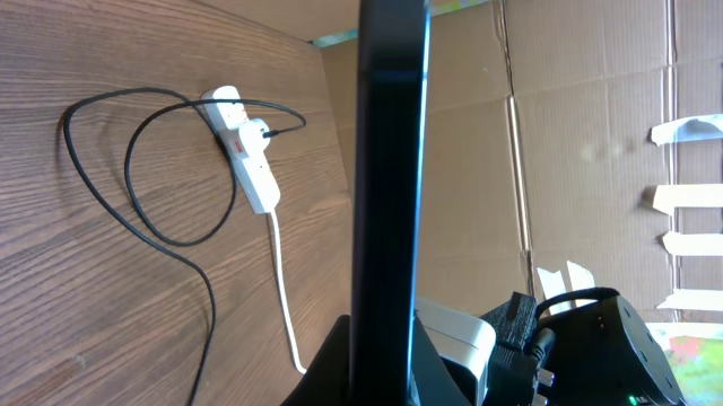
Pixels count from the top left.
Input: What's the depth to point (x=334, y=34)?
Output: Close to 87.2 centimetres.
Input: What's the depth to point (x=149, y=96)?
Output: Close to 44.6 centimetres.
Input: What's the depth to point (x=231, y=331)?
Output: Close to 52.8 centimetres.
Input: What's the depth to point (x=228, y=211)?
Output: Close to 55.2 centimetres.
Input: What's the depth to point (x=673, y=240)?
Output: Close to 81.6 centimetres.
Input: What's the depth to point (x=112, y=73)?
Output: Close to 40.4 centimetres.
